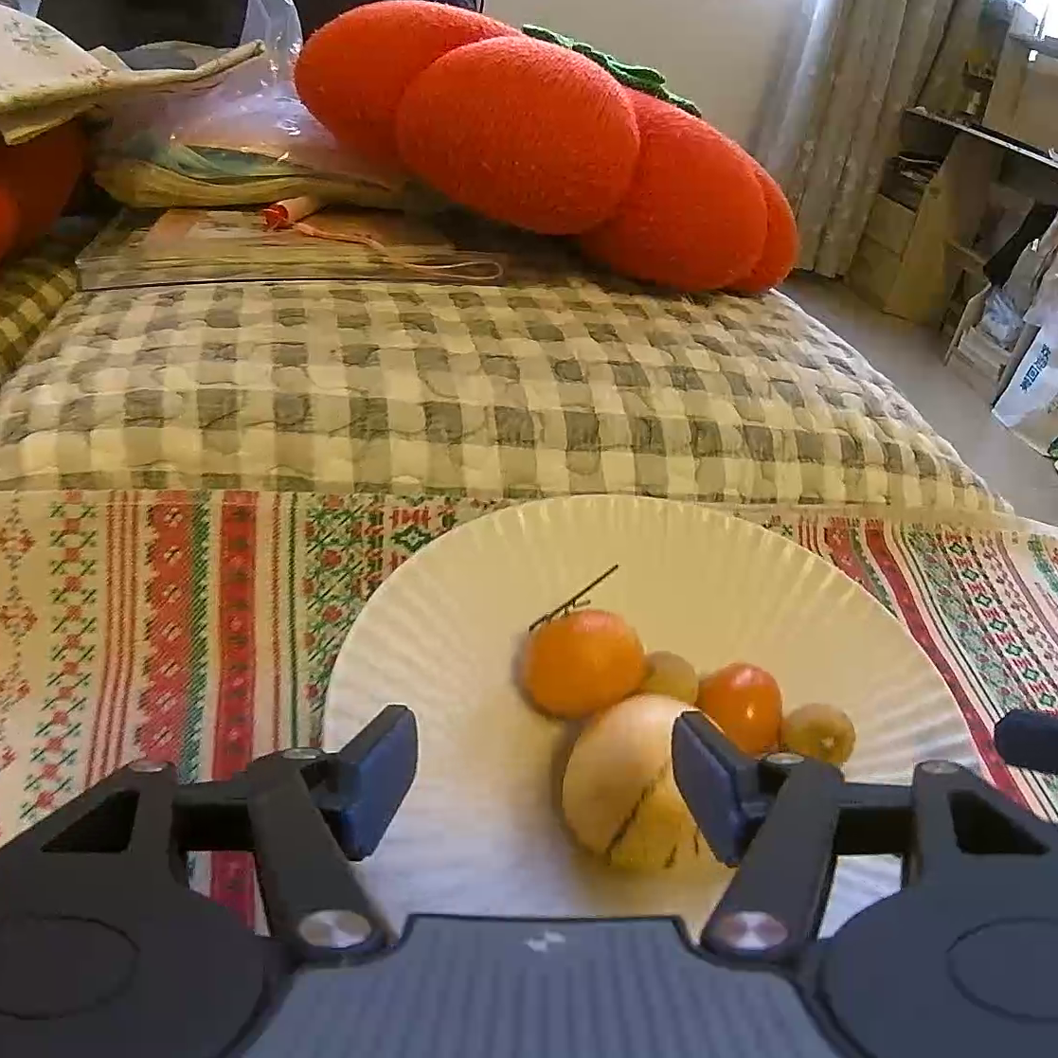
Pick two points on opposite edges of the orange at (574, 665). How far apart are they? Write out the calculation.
True size ~ 4.0 cm
Edge pixels: (522, 687), (639, 640)
Size in the image = sqrt((639 - 522)**2 + (687 - 640)**2) = 126 px
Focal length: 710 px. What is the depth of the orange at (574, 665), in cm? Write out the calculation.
Depth = focal length * true size / size in the image = 710 * 4.0 / 126 = 22.5 cm
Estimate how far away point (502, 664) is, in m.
0.232
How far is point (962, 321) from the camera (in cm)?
170.1
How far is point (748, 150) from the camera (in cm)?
193.3
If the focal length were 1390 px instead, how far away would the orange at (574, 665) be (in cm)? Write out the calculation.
Depth = focal length * true size / size in the image = 1390 * 4.0 / 126 = 44.1 cm
